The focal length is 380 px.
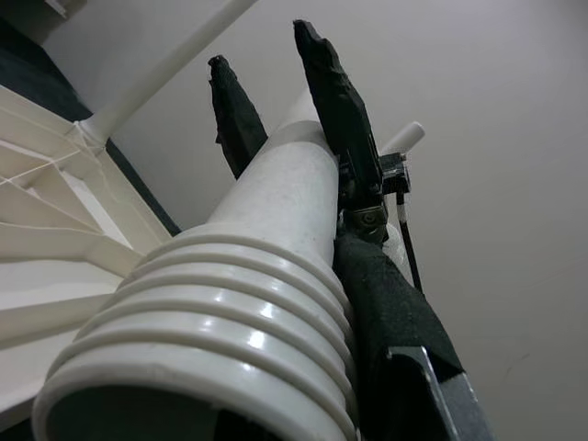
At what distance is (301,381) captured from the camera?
0.221 ft

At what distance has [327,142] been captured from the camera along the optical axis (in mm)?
150

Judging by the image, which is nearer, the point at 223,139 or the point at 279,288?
the point at 279,288

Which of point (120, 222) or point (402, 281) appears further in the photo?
point (120, 222)

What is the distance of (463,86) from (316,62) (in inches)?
26.25

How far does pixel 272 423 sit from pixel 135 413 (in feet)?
0.139

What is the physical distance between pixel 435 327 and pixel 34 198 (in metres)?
0.313

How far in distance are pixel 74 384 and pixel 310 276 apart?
0.156ft

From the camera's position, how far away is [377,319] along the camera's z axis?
65 millimetres

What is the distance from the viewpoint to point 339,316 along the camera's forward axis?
0.066 meters

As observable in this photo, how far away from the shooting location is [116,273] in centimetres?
33.4

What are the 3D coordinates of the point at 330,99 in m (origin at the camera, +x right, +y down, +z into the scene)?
(0.013, -0.047, 0.145)

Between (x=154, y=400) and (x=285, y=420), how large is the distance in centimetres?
4.2

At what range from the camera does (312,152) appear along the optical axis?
0.132 m

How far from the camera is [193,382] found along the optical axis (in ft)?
0.206

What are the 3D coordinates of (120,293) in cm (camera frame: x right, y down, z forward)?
(-3.9, 1.6, 8.3)

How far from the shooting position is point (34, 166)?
0.330m

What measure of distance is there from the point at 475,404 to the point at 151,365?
0.055 meters

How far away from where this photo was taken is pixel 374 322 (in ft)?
0.213

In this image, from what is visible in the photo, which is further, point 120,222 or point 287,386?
point 120,222

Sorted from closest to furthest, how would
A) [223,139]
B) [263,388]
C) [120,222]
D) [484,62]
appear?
1. [263,388]
2. [223,139]
3. [120,222]
4. [484,62]

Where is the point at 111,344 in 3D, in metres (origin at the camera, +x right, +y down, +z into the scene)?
(-0.035, 0.023, 0.071)

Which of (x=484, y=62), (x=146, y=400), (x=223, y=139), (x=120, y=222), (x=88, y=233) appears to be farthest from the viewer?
(x=484, y=62)
